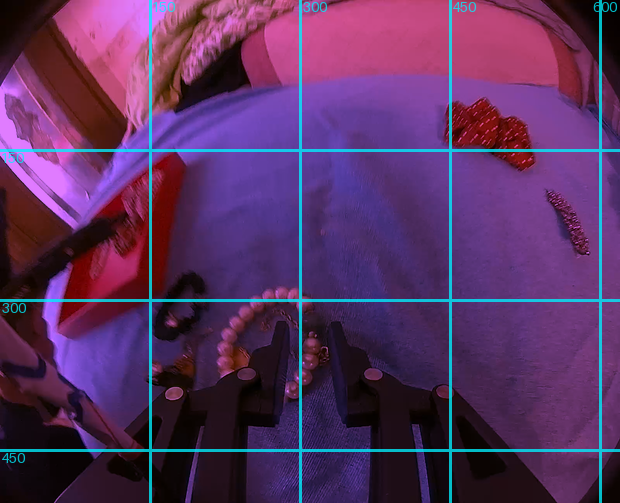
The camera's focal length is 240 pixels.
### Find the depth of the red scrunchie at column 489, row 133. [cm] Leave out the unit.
12.7

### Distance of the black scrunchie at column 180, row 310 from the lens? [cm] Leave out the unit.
17.2

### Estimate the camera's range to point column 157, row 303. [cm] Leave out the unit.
18.6

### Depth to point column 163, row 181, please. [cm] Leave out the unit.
24.4

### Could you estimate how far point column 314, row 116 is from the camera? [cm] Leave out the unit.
26.5

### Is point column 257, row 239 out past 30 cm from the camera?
No

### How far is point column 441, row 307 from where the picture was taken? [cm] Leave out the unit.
11.2

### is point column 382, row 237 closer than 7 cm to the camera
No

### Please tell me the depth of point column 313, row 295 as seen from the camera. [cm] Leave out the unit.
14.2

